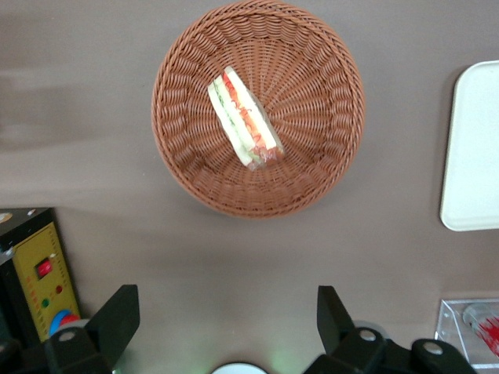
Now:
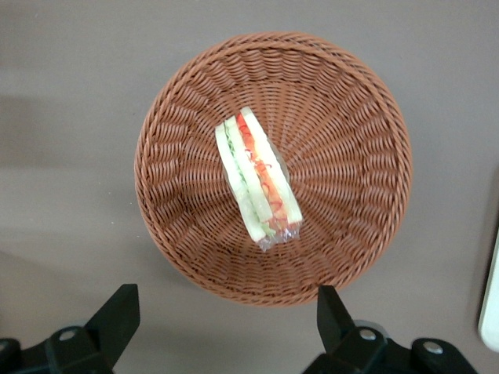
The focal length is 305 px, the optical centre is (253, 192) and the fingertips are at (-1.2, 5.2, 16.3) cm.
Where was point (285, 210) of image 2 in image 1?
[264, 140]
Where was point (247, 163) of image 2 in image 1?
[234, 110]
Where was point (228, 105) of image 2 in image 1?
[215, 66]
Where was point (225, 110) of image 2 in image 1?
[213, 71]
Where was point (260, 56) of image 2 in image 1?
[232, 22]
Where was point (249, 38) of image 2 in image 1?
[221, 10]
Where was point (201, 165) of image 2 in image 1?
[202, 119]
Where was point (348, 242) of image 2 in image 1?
[325, 161]
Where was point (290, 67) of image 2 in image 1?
[258, 27]
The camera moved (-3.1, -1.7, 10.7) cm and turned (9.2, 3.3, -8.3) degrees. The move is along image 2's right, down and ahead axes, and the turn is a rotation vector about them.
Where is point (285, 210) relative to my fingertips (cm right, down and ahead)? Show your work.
In image 1: (264, 140)
Lens distortion: small
Without the rotation = (264, 140) rotated by (-9.2, -3.3, 8.3) degrees = (250, 190)
Parallax in x = 250 - 285 = -35 px
Pixels from centre = 250 - 253 = -3 px
Depth = (focal length · move right - pixels from centre · move ahead) / parallax = (305 · (-3.1) - (-3) · 10.7) / (-35) = (-945.5 - (-32.1)) / (-35) = -913.4 / (-35) = 26.1 cm
Right of the camera = (x - centre x) · depth / focal length = (285 - 253) · 26.1 / 305 = 2.7 cm
Down from the camera = (y - centre y) · depth / focal length = (210 - 192) · 26.1 / 305 = 1.5 cm
Offset = (right, down, depth) - fingertips = (2.7, 1.5, 26.1) - (-1.2, 5.2, 16.3) = (3.9, -3.7, 9.8) cm
Between the fingers? no
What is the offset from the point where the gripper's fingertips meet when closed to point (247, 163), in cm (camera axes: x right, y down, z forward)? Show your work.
In image 1: (234, 110)
Lens distortion: small
Without the rotation = (234, 110) rotated by (-9.2, -3.3, 8.3) degrees = (225, 157)
Parallax in x = 225 - 247 = -22 px
Pixels from centre = 225 - 253 = -28 px
Depth = (focal length · move right - pixels from centre · move ahead) / parallax = (305 · (-3.1) - (-28) · 10.7) / (-22) = (-945.5 - (-299.6)) / (-22) = -645.9 / (-22) = 29.4 cm
Right of the camera = (x - centre x) · depth / focal length = (247 - 253) · 29.4 / 305 = -0.6 cm
Down from the camera = (y - centre y) · depth / focal length = (163 - 192) · 29.4 / 305 = -2.8 cm
Offset = (right, down, depth) - fingertips = (-0.6, -2.8, 29.4) - (-1.2, 5.2, 16.3) = (0.6, -8.0, 13.1) cm
Between the fingers? no
